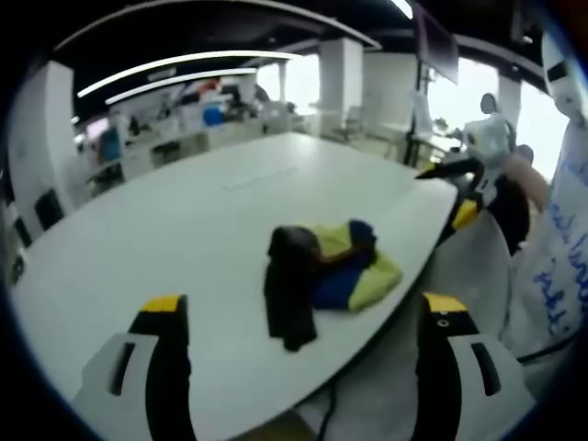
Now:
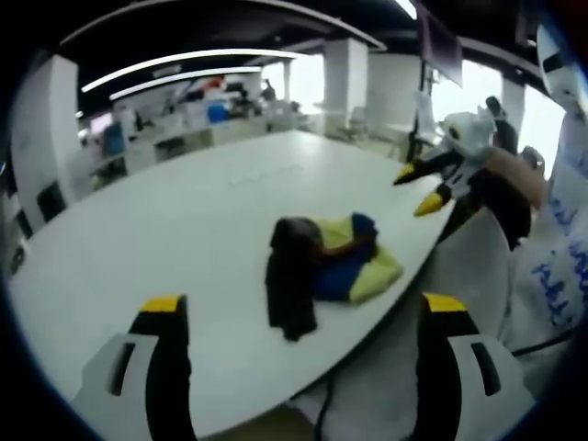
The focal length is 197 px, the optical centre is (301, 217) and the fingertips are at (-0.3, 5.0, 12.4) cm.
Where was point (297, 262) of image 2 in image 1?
[295, 271]
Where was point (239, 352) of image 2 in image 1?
[239, 362]
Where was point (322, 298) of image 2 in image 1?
[320, 306]
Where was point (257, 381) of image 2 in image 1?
[259, 391]
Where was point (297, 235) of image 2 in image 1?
[294, 244]
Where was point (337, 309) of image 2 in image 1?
[336, 317]
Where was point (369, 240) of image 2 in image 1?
[368, 247]
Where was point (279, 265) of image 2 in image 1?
[277, 274]
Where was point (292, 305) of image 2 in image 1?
[291, 315]
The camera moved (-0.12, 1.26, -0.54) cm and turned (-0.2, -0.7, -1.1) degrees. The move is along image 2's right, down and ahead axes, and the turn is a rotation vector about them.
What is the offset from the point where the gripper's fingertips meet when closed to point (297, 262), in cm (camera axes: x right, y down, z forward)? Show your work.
In image 1: (295, 271)
Lens distortion: small
Without the rotation = (295, 271) rotated by (0.2, 0.7, 1.1) degrees = (296, 270)
Disparity in y = 270 − 262 = 8 px, too small to triangulate
Depth by eye ≈ 30.0 cm
Right of the camera ≈ -0.7 cm
Down from the camera ≈ 7.0 cm
Offset = (right, down, depth) − fingertips = (-0.7, 7.0, 30.0) − (-0.3, 5.0, 12.4) = (-0.4, 2.0, 17.6) cm
Would closing now pinch that exact spot? no
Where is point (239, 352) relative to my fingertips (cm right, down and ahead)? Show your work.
In image 1: (239, 362)
Lens distortion: too large to triangulate
Depth by eye ≈ 21.2 cm
Right of the camera ≈ -8.6 cm
Down from the camera ≈ 18.5 cm
Offset = (right, down, depth) − fingertips = (-8.6, 18.5, 21.2) − (-0.3, 5.0, 12.4) = (-8.3, 13.5, 8.8) cm
Would closing now pinch that exact spot? no
